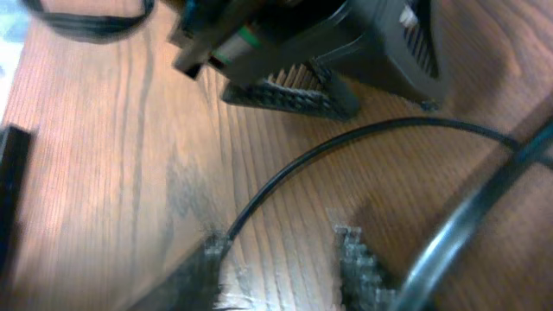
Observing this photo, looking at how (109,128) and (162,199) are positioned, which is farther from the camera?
(109,128)

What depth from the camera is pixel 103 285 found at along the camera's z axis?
190 millimetres

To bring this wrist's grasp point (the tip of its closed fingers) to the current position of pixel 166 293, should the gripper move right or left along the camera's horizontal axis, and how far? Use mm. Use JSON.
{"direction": "left", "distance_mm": 23}

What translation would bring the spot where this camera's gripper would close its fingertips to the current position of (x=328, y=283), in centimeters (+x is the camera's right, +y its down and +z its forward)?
(2.8, 3.2, 4.9)

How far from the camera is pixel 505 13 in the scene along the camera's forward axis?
174 mm

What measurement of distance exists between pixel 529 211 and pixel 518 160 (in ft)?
0.084

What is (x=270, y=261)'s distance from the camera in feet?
0.522

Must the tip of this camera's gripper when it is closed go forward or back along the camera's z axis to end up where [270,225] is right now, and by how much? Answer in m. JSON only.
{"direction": "forward", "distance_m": 0.073}

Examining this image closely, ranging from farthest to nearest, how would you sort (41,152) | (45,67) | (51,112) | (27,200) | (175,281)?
1. (45,67)
2. (51,112)
3. (41,152)
4. (27,200)
5. (175,281)

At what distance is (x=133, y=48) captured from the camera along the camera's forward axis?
11.92 inches

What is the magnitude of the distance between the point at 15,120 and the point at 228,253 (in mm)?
331

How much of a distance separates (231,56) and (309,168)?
0.318ft

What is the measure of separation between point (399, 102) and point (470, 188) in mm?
63

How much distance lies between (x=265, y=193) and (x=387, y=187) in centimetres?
7.2

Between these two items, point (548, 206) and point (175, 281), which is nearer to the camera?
point (175, 281)

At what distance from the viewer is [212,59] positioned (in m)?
0.101

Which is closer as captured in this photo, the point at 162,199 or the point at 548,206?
the point at 548,206

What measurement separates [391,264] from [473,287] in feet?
0.112

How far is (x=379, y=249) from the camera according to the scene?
14.3 cm

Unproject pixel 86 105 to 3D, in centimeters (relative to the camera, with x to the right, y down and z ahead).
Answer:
(-19.3, -5.0, 28.7)

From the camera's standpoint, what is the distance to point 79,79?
1.032ft

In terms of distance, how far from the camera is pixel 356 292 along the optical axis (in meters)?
0.075

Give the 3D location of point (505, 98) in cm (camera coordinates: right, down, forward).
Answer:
(12.7, -3.1, 15.3)

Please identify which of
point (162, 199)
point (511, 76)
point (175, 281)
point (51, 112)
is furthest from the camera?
point (51, 112)

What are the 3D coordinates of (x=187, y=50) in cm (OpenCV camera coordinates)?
(-3.3, -4.0, 10.7)

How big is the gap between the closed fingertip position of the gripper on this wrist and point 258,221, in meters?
0.077

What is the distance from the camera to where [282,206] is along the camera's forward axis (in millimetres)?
170
